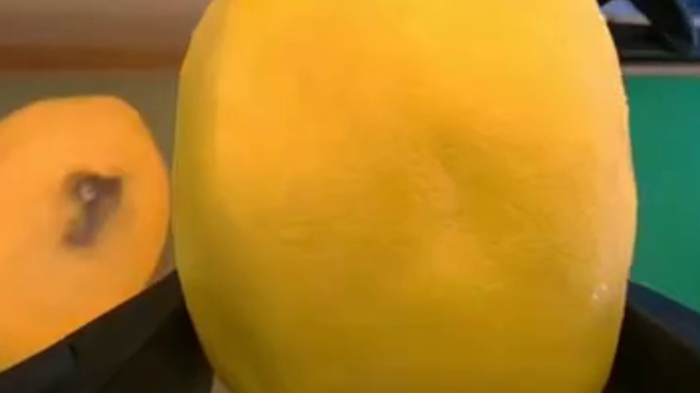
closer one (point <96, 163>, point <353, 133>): point <353, 133>
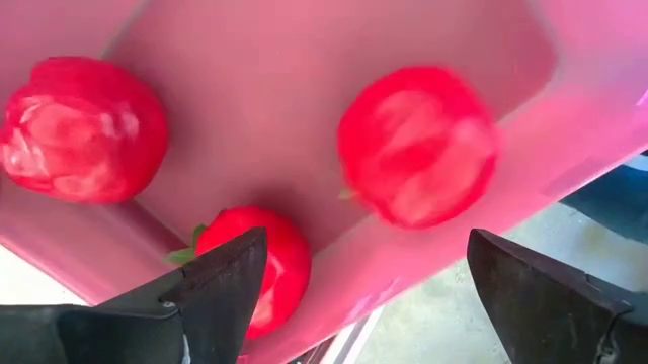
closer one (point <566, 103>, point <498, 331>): point <498, 331>
